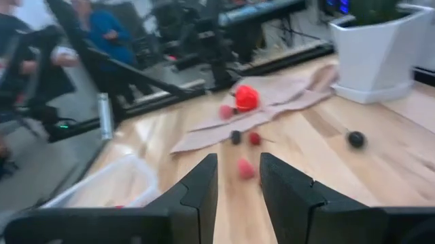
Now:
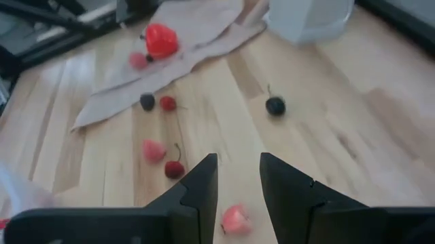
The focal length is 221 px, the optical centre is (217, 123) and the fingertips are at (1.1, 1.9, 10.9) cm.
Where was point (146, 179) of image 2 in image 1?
[238, 192]
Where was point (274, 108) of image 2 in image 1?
[355, 139]
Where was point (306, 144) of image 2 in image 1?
[392, 168]
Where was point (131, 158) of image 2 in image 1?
[222, 176]
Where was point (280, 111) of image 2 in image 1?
[361, 143]
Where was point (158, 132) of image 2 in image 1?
[246, 159]
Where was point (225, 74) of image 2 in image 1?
[302, 122]
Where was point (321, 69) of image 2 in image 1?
[390, 118]
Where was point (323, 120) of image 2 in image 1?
[404, 152]
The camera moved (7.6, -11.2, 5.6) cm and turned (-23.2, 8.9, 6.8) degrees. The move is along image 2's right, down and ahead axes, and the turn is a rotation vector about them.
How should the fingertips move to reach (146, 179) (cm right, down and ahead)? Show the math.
Match in image 1: (238, 192)
Lens distortion: small
With the camera's turn undone = (238, 192) rotated by (23.2, -8.9, -6.8) degrees = (205, 99)
Parallax in y = 99 − 179 = -80 px
Pixels from centre = 99 − 123 = -24 px
Depth = (focal length × move down − pixels from centre × move ahead) ÷ parallax = (221 × (-11.2) − (-24) × 5.6) ÷ (-80) = (-2475.2 − (-134.4)) ÷ (-80) = -2340.8 ÷ (-80) = 29.3 cm
Right of the camera ≈ -9.6 cm
Down from the camera ≈ 7.6 cm
Offset = (right, down, depth) − fingertips = (-9.6, 7.6, 29.3) − (1.1, 1.9, 10.9) = (-10.7, 5.7, 18.4) cm
Between the fingers? no
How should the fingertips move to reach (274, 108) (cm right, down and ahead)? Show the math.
Match in image 1: (355, 139)
Lens distortion: small
With the camera's turn undone = (355, 139) rotated by (23.2, -8.9, -6.8) degrees = (314, 34)
Parallax in y = 34 − 108 = -74 px
Pixels from centre = 34 − 123 = -89 px
Depth = (focal length × move down − pixels from centre × move ahead) ÷ parallax = (221 × (-11.2) − (-89) × 5.6) ÷ (-74) = (-2475.2 − (-498.4)) ÷ (-74) = -1976.8 ÷ (-74) = 26.7 cm
Right of the camera = (x − centre x) × depth ÷ focal length = (274 − 217) × 26.7 ÷ 221 = 6.9 cm
Down from the camera = (y − centre y) × depth ÷ focal length = (108 − 123) × 26.7 ÷ 221 = -1.8 cm
Offset = (right, down, depth) − fingertips = (6.9, -1.8, 26.7) − (1.1, 1.9, 10.9) = (5.8, -3.7, 15.8) cm
Between the fingers? no
